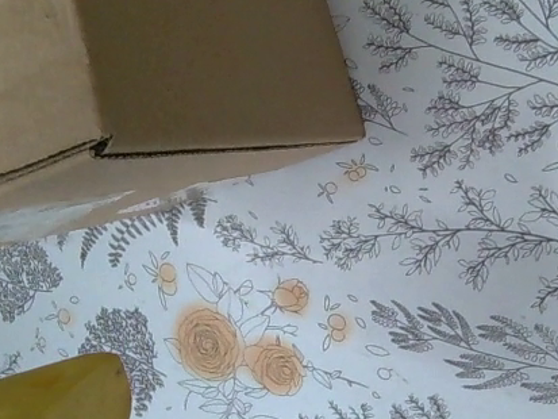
What is the separation between the fingertips and the box at (83,60) in cm? Roughly is fine. Leave out the unit. -> 7
